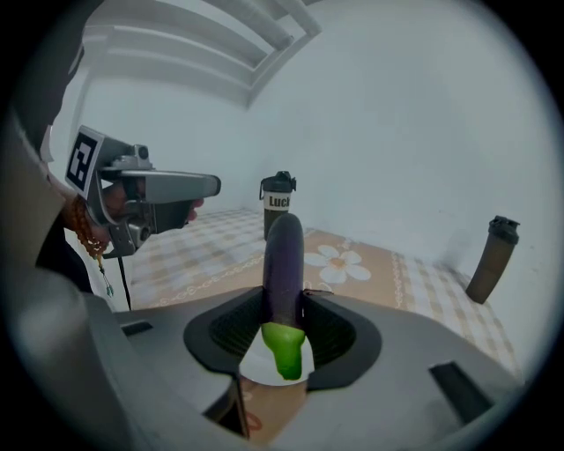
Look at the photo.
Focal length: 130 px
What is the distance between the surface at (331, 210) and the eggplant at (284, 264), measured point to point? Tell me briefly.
Estimated: 18.2 inches.
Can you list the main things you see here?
An eggplant, two bottles, a checkered tablecloth, a white dish and grippers.
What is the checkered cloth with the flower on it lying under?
The two dark-lidded bottles.
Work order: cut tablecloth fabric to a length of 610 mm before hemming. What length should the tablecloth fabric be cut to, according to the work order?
The fabric should be cut to 610 mm.
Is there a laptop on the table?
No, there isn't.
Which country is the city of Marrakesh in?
Morocco.
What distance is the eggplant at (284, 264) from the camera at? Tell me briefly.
I'd estimate 4.3 inches.
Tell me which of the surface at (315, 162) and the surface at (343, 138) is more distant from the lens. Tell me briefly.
It's the surface at (315, 162).
